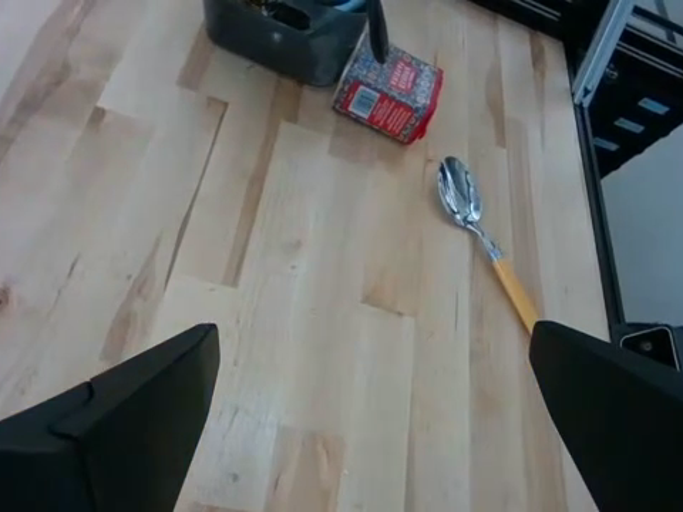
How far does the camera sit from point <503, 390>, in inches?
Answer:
13.5 inches
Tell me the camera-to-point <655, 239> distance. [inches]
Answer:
73.6 inches
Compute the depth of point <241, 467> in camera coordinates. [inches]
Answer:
10.3 inches
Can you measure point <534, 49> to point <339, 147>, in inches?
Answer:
13.1 inches
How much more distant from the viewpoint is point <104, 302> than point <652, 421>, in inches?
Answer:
8.0 inches
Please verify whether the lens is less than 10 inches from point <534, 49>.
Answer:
No
